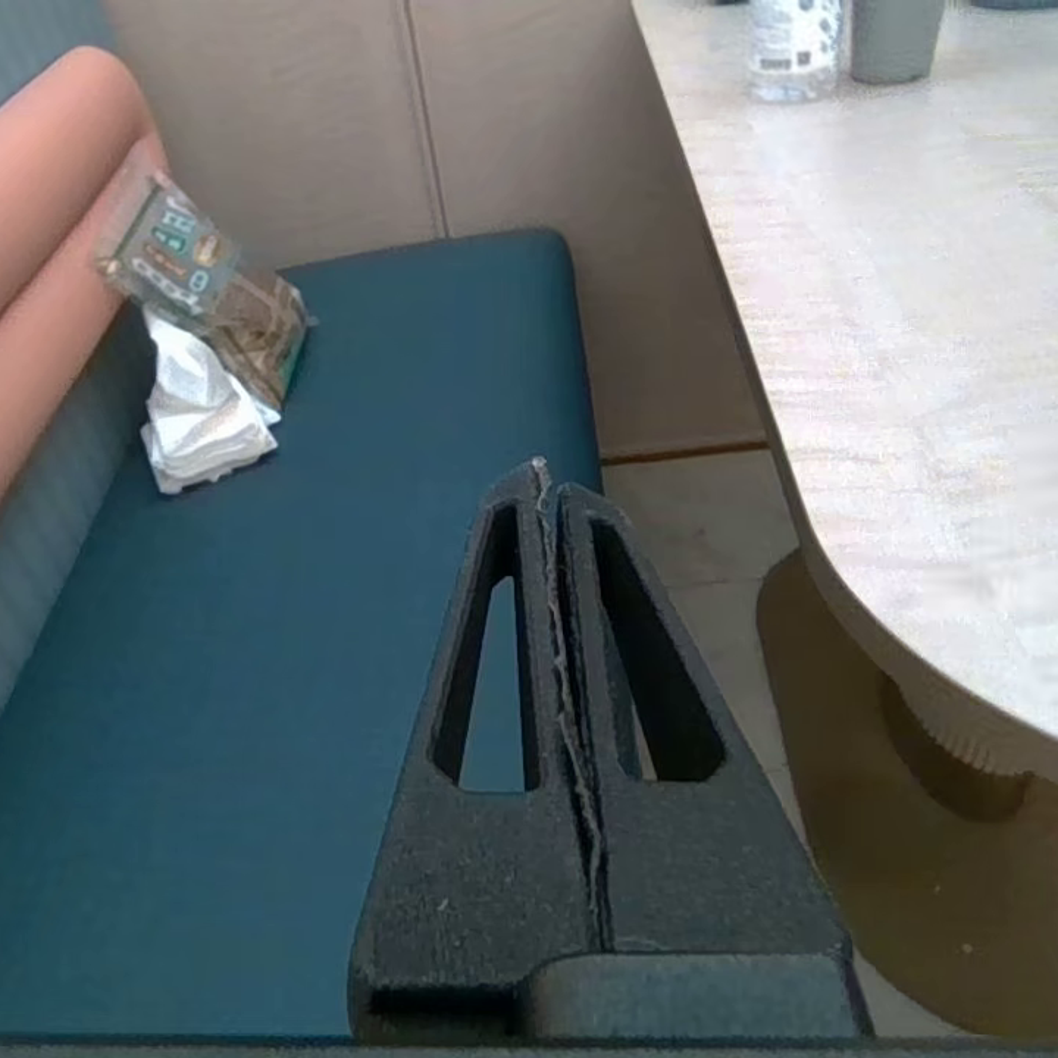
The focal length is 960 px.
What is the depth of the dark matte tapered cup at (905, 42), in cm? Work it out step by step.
Physical span: about 6.2 cm
Opposite edges: (851, 42), (936, 42)
Span in the image = 936 - 851 = 85 px
Depth = focal length * physical span / span in the image = 960 * 6.2 / 85 = 70.0 cm
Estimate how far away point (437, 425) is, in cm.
100.6
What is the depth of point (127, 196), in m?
1.02
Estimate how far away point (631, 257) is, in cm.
140.2
